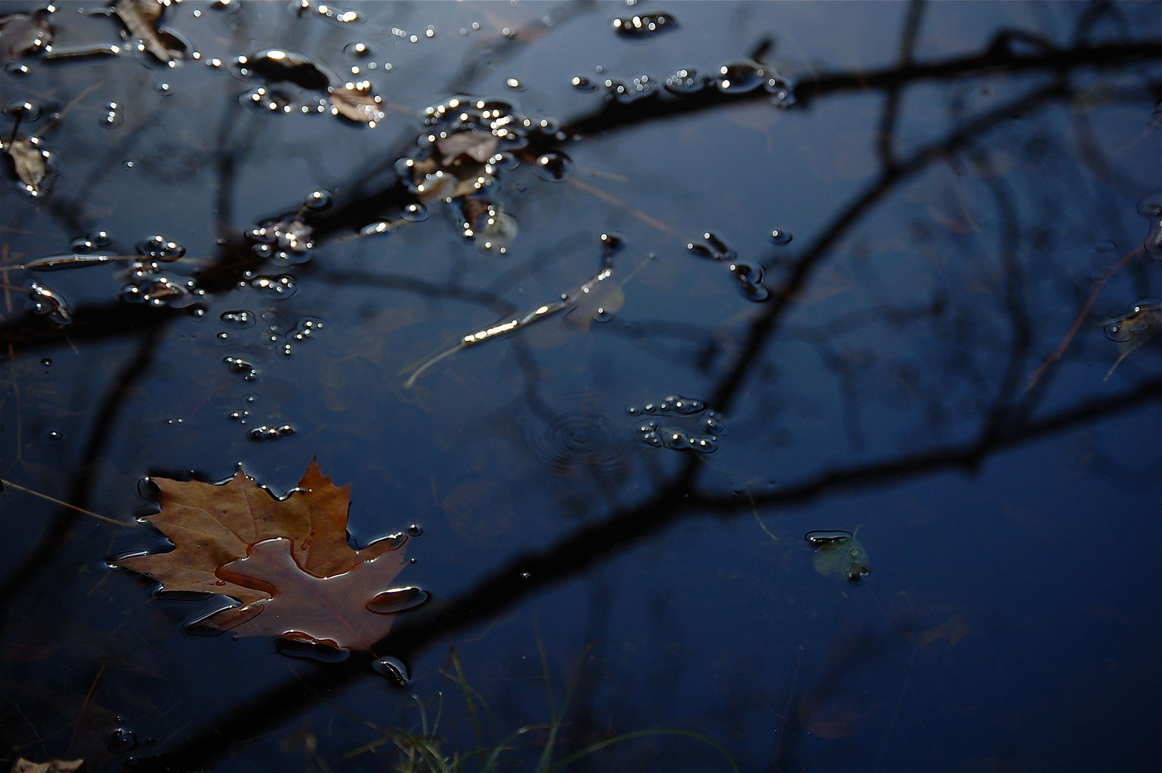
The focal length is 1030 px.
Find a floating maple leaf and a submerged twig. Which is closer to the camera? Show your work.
Floating maple leaf: at (277, 560), depth: about 42.8 cm
Submerged twig: at (524, 318), depth: about 50.9 cm
Compare the depths: 42.8 < 50.9
Closer: floating maple leaf
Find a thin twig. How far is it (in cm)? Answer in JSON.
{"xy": [1081, 316], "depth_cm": 53.0}
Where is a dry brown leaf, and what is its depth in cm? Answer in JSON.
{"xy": [249, 524], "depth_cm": 44.0}
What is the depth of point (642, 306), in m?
0.517
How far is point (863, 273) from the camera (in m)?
0.535
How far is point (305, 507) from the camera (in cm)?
44.6
